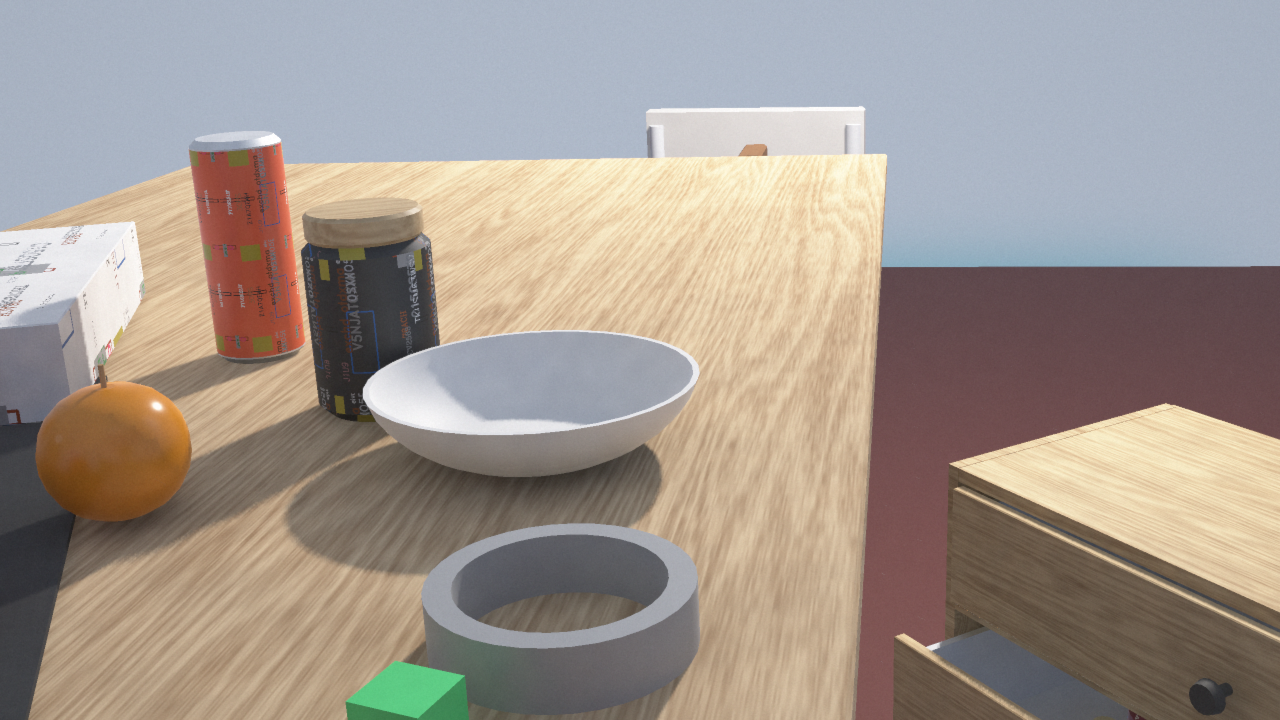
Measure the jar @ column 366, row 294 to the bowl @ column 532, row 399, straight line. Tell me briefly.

Close to 10 centimetres.

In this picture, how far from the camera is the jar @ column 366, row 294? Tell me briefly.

About 70 centimetres.

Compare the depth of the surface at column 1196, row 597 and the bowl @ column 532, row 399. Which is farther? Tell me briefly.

the surface at column 1196, row 597

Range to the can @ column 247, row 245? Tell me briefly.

Close to 81 centimetres.

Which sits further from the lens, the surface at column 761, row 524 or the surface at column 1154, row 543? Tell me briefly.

The surface at column 1154, row 543.

